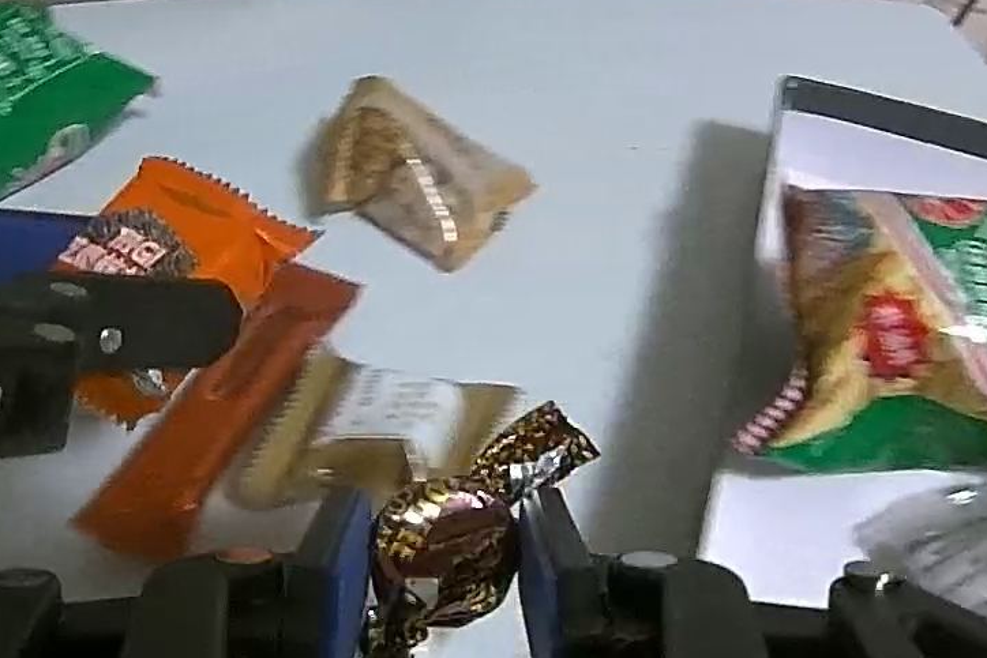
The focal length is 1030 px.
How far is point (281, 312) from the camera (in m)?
0.32
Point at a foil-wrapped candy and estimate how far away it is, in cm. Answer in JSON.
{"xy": [449, 542], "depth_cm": 13.3}
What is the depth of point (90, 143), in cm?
41.9
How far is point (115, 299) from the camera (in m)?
0.16
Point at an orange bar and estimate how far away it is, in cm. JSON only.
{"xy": [232, 416], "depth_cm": 28.8}
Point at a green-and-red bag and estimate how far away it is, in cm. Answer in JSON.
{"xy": [967, 334], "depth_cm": 23.9}
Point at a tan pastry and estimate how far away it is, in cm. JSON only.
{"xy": [413, 176], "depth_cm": 34.9}
